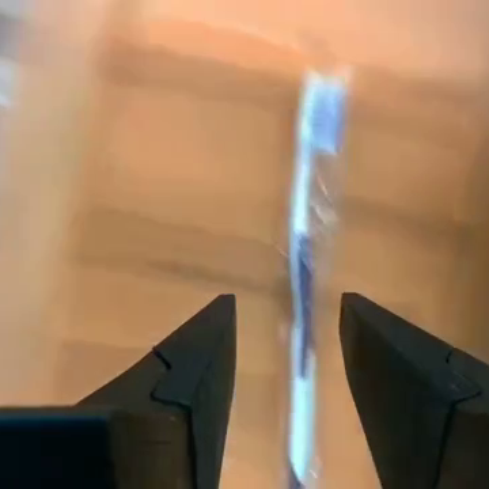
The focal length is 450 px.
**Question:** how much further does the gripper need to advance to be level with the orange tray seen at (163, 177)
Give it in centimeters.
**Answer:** About 8.8 cm

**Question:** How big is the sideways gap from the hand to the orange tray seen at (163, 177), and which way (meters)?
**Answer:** Left: 0.049 m

